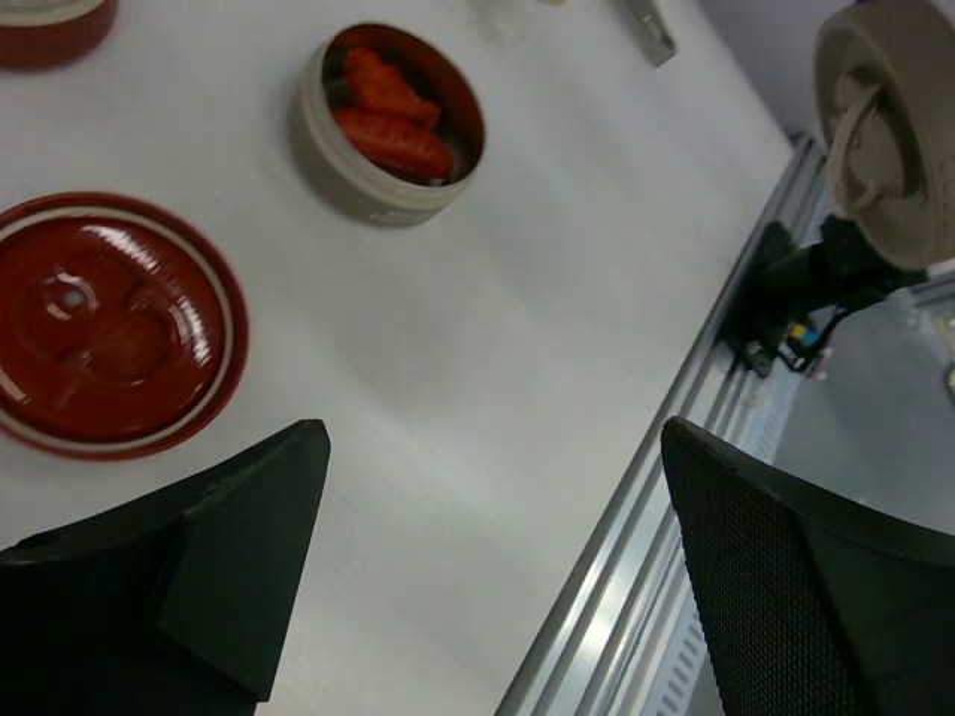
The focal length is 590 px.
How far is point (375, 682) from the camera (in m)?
0.30
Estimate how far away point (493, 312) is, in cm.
40.5
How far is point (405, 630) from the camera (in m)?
0.32
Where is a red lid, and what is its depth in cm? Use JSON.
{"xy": [124, 324], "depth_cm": 26.2}
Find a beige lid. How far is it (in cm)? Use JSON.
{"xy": [884, 51], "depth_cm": 20.7}
